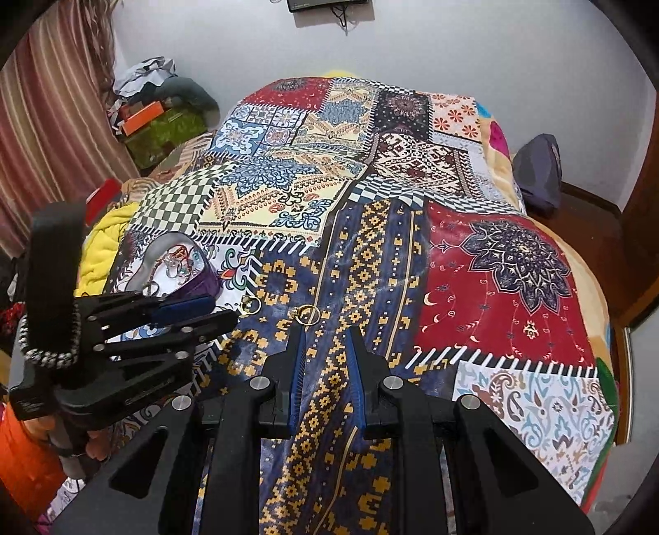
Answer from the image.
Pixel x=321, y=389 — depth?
Its depth is about 0.171 meters.

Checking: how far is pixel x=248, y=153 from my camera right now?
About 0.525 meters.

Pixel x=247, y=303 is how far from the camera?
Looks like 0.229 meters.

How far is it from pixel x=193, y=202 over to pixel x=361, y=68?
I'd say 1.276 meters.

